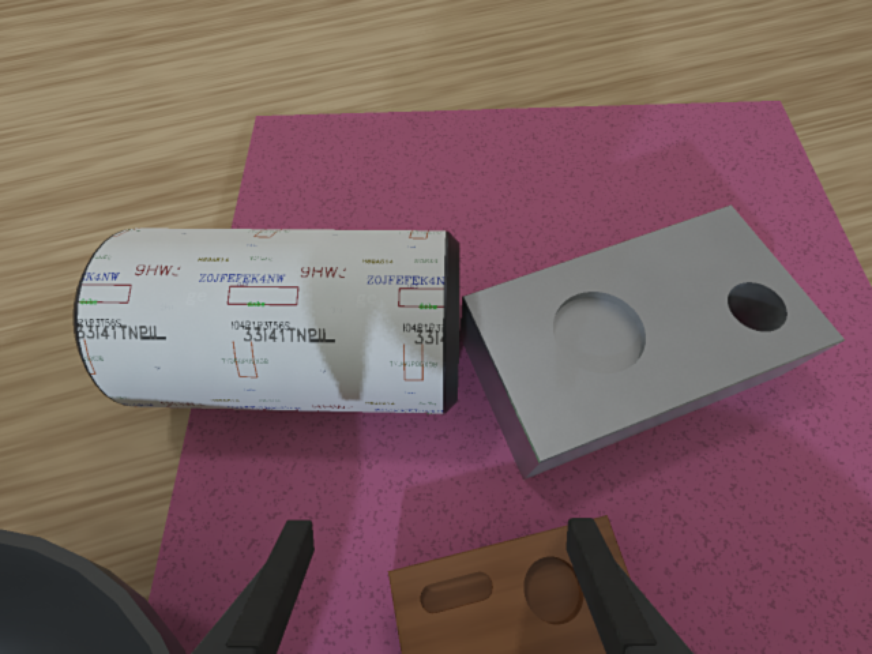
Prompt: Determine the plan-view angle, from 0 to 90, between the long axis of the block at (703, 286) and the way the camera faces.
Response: 72°

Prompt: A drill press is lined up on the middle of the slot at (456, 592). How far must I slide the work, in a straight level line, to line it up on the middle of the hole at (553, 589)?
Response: 1.2in

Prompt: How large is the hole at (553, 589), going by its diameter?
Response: 0.7in

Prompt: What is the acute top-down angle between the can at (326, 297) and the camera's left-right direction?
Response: 2°

